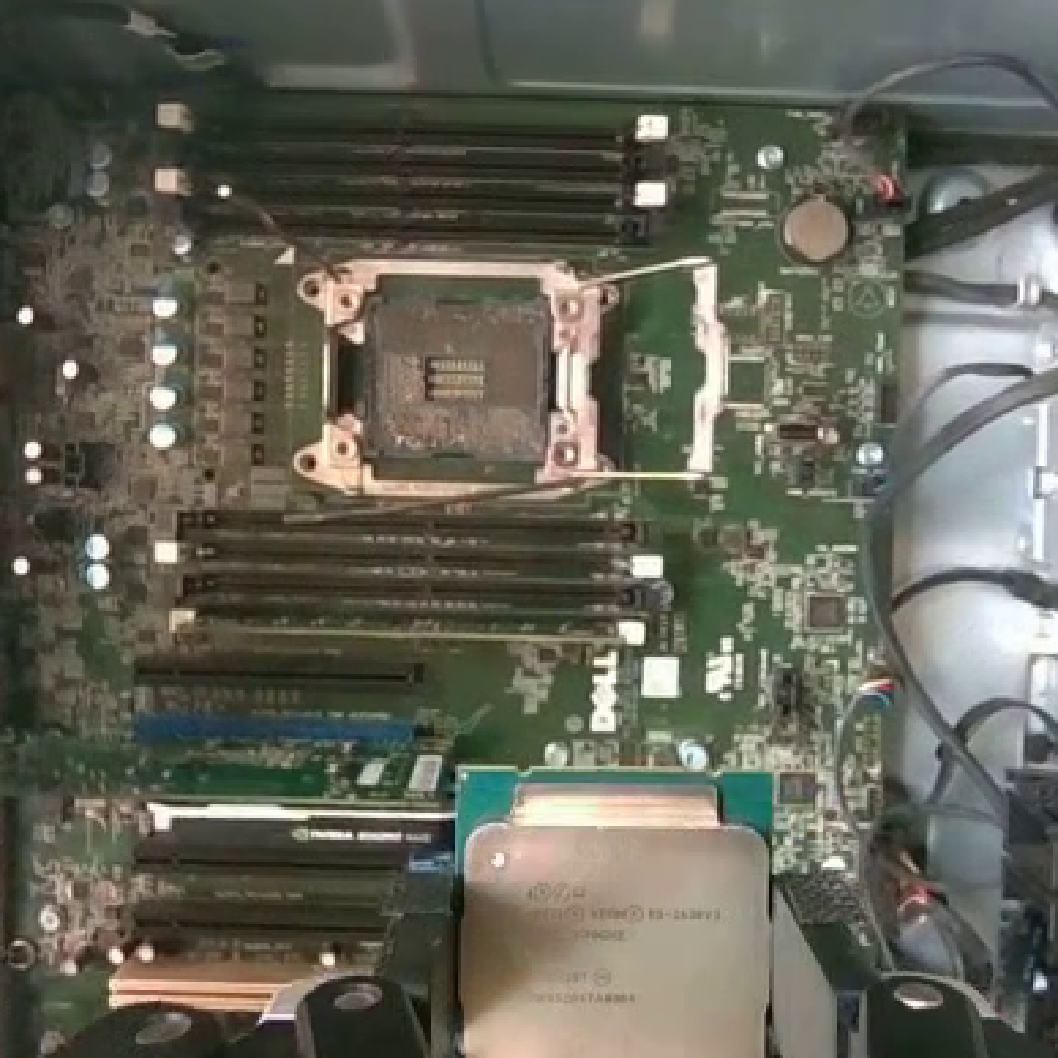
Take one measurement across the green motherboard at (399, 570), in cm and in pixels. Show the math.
Physical span ≈ 27.1 cm
Opposite edges: (25, 557), (854, 586)
Span in the image = √((854 − 25)² + (586 − 557)²) = 830 px
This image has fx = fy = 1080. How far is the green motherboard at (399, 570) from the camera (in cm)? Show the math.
Distance from the camera = focal length × physical span / span in the image = 1080 × 27.1 / 830 = 35.3 cm
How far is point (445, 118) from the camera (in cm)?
35.0
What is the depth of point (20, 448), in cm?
34.9
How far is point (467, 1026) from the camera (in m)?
0.149
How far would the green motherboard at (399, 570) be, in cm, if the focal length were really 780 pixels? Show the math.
Distance from the camera = focal length × physical span / span in the image = 780 × 27.1 / 830 = 25.5 cm
